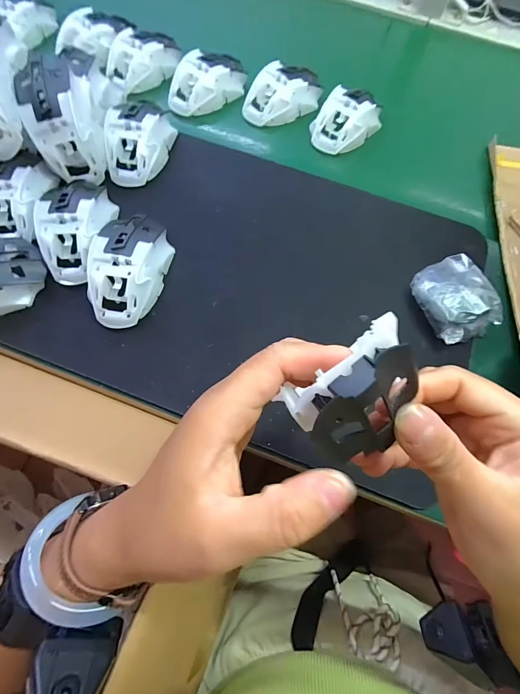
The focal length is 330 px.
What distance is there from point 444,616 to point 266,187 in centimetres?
41.5

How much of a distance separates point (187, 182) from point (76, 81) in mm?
135

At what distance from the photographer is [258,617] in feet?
1.141

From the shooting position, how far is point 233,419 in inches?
5.31

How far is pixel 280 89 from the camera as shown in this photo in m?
0.410

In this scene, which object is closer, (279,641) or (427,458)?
(427,458)

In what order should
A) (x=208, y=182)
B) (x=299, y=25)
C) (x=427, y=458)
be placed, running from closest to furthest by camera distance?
(x=427, y=458) < (x=208, y=182) < (x=299, y=25)

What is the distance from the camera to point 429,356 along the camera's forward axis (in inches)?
12.37

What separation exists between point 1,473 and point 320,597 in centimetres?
53.9

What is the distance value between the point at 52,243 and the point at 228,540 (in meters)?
0.313

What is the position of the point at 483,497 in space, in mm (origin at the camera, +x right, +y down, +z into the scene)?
(88, 59, 132)

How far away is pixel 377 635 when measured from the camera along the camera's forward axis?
30.8cm

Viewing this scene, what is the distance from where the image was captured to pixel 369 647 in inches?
11.97

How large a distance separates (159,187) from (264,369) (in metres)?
0.318

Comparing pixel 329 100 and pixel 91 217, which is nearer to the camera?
pixel 91 217

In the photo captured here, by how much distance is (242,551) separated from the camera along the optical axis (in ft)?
0.381

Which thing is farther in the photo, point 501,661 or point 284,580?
point 284,580

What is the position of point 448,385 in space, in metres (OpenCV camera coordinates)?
(0.089, 0.018, 0.158)

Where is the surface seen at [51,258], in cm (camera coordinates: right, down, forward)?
(-19.6, -8.3, 31.5)

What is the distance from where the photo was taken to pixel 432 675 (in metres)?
0.304

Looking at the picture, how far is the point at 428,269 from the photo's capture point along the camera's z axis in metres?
0.325

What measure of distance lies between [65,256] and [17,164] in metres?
0.110

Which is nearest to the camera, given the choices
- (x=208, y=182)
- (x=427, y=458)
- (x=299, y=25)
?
(x=427, y=458)
